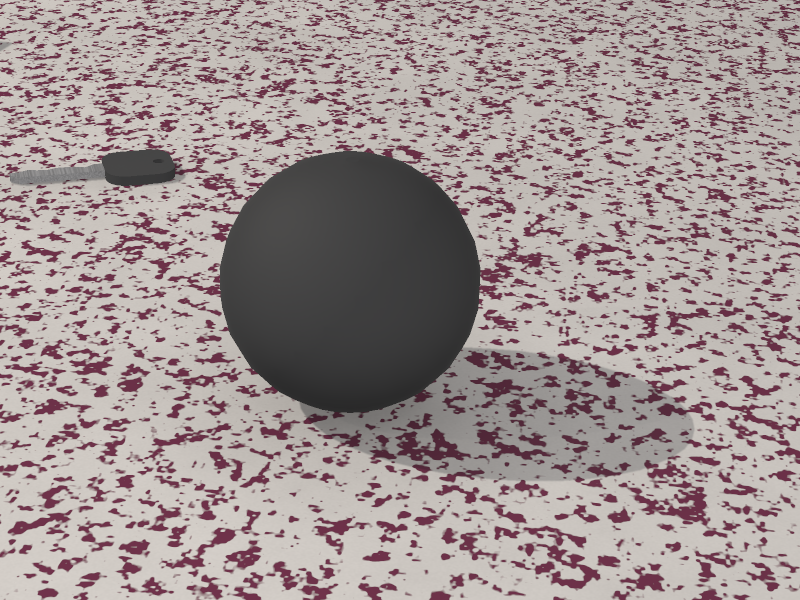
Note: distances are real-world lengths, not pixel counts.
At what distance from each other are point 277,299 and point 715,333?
0.15 meters

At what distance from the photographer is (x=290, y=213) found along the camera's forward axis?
0.40m

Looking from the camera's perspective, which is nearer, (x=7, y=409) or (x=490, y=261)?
(x=7, y=409)

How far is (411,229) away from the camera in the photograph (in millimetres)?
395

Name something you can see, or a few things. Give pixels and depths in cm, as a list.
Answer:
- key (111,169): 56.8 cm

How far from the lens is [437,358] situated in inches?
15.98

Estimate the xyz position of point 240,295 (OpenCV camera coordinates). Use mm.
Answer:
(-39, -1, 402)

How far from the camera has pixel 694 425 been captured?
42.7cm

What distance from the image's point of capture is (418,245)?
39.5 cm

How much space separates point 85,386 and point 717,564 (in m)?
0.17

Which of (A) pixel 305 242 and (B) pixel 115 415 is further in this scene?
(B) pixel 115 415

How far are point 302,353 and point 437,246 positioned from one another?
0.136ft

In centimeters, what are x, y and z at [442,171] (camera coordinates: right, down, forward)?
(1.5, -4.6, 58.3)

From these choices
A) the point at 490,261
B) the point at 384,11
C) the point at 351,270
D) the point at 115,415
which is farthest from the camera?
the point at 384,11

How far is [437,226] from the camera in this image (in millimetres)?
401

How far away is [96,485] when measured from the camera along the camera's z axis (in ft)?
1.29

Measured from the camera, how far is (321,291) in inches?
15.32

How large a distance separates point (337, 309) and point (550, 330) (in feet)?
0.34
